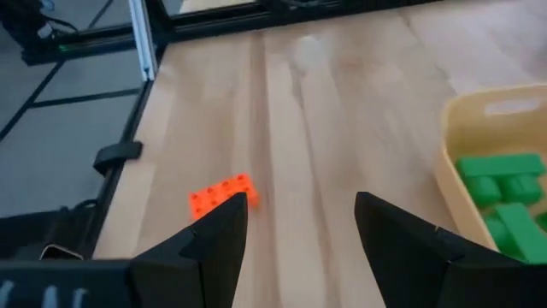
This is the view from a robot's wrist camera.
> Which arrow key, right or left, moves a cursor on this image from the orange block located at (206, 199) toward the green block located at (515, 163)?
Right.
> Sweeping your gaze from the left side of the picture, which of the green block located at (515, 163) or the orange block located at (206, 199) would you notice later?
The green block.
